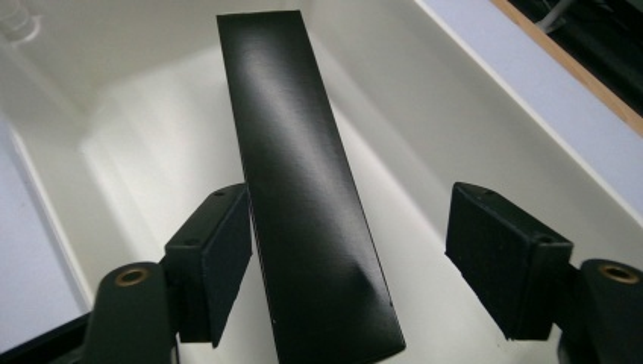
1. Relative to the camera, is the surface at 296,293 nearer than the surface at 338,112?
yep
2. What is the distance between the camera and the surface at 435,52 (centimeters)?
18.4 centimetres
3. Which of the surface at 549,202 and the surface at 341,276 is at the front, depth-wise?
the surface at 341,276
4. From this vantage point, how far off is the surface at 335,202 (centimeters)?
14.7 centimetres
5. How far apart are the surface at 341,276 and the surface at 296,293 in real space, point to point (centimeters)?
1.9 centimetres
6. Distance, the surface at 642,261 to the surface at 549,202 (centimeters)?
4.2 centimetres
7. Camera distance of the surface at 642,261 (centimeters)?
14.8 centimetres
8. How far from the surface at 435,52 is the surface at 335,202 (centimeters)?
10.7 centimetres
